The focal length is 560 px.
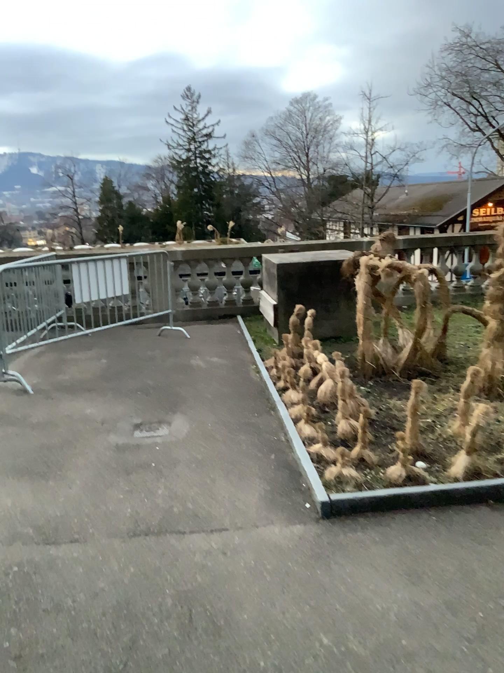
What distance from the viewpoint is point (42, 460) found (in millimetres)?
3633

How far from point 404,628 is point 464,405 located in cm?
172

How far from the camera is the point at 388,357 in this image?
4.84m

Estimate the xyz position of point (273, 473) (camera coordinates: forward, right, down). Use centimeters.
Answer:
(335, 13, 86)

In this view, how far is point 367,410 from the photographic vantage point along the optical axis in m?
3.91

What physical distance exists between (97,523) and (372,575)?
1377 mm

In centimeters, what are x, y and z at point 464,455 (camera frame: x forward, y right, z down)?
(313, 120, 70)

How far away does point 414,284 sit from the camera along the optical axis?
15.4ft

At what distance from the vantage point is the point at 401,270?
16.0ft

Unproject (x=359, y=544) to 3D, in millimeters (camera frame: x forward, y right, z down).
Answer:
(2574, 501, 989)

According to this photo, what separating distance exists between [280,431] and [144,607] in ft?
6.28

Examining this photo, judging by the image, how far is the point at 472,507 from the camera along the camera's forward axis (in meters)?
2.84

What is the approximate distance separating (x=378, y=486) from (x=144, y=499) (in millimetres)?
1264

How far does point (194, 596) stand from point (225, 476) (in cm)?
109

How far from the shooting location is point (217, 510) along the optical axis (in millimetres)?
2938

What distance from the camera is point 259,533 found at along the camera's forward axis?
270 centimetres

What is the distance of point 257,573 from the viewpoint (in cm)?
240

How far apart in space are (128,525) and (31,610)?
2.14 feet
